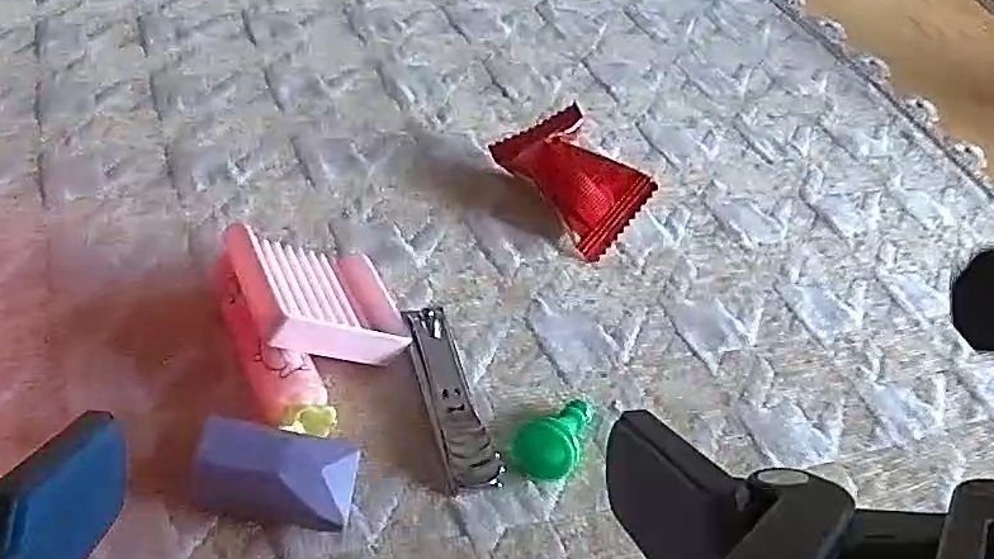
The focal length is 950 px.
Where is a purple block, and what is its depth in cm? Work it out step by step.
Location: (277, 470)
Edge pixels: (192, 460), (354, 491)
Apparent size = √((354 - 192)² + (491 - 460)²) = 165 px
Physical size ≈ 3.8 cm
Depth = focal length × physical size / apparent size = 950 × 3.8 / 165 = 21.9 cm
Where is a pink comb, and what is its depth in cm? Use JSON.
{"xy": [308, 299], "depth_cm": 24.4}
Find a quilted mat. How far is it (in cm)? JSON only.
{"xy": [378, 14], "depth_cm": 40.4}
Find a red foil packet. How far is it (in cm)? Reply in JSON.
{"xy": [574, 179], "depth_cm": 29.8}
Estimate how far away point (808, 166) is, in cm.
34.3
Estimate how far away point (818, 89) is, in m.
0.391
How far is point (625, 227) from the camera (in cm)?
30.6
